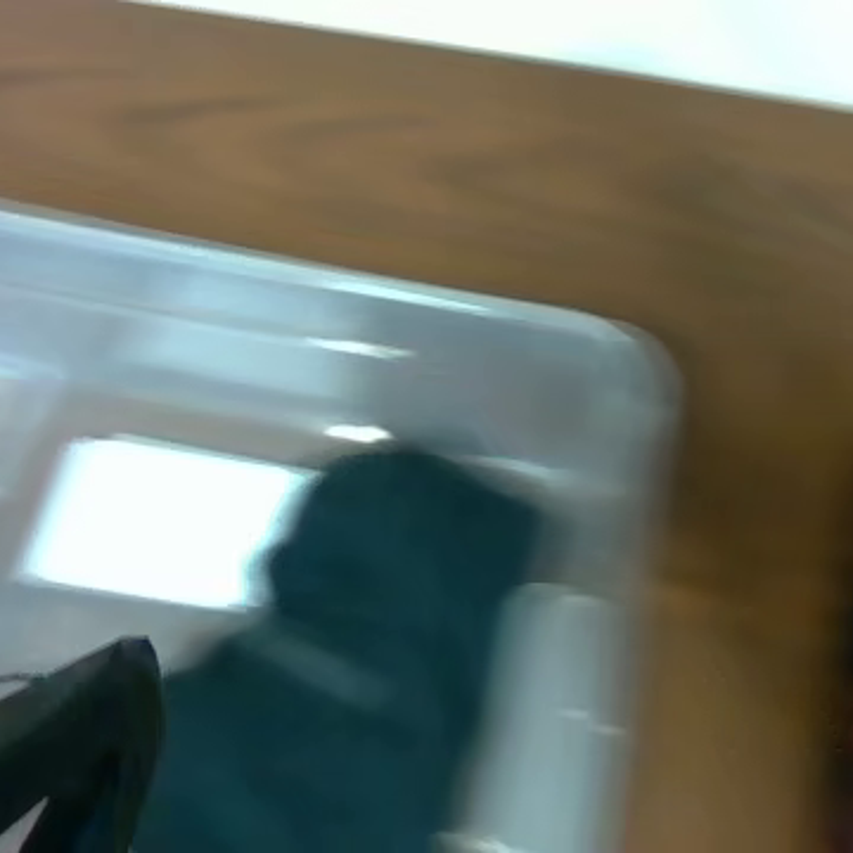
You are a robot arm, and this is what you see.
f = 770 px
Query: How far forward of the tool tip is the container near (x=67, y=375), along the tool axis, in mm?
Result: That'd be 288 millimetres.
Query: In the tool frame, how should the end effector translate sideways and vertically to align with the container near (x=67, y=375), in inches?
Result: In the gripper's frame, pointing the fingers straight at the container near (x=67, y=375) calls for a shift of 9.6 inches left and 2.6 inches down.
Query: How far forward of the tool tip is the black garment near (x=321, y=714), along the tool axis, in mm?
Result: It's 184 millimetres.
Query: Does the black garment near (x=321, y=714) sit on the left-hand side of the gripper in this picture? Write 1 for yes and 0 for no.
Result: 1
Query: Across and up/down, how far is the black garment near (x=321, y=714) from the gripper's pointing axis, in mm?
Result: It's 100 millimetres left and 188 millimetres down in the gripper's frame.
